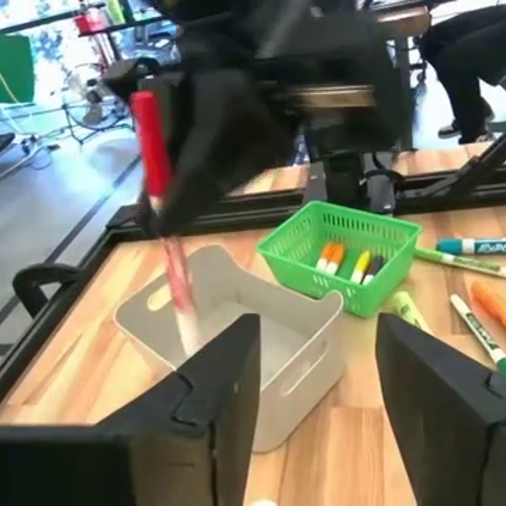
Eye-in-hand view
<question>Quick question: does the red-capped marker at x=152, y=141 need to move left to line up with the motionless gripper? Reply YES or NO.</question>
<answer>NO</answer>
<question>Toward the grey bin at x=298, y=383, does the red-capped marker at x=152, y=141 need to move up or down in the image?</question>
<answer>down</answer>
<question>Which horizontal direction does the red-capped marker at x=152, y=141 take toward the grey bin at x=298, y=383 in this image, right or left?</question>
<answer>right</answer>
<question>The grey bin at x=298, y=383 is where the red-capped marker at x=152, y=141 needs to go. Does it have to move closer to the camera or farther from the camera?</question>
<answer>farther</answer>
